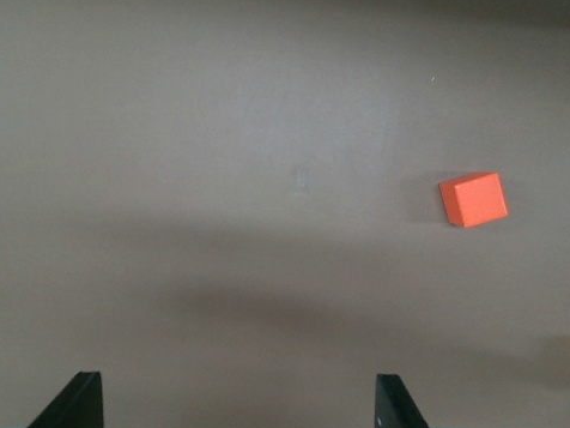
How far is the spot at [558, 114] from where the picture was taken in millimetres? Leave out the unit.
546
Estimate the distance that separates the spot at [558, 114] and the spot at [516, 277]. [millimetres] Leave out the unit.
197
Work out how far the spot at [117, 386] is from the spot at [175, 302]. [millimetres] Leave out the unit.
130
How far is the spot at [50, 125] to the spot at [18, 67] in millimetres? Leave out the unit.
75
